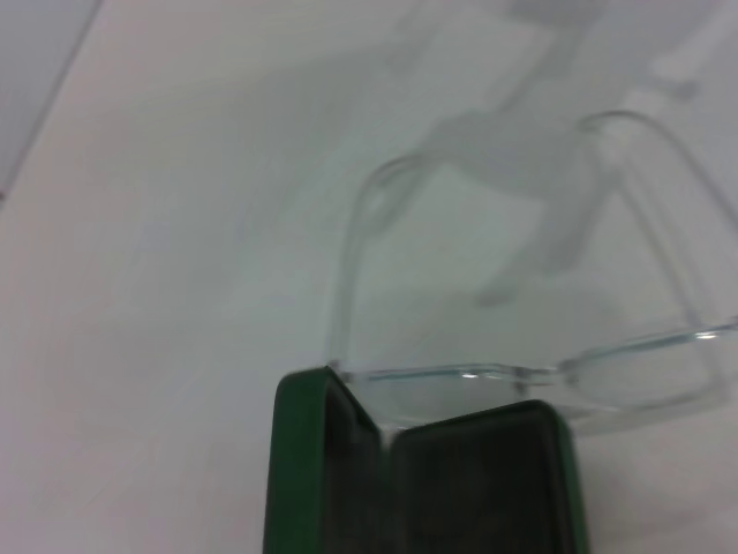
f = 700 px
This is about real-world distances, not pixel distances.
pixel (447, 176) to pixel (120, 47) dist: 265 millimetres
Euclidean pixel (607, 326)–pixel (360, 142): 154 millimetres
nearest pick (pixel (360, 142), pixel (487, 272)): pixel (487, 272)
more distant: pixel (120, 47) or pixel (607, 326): pixel (120, 47)
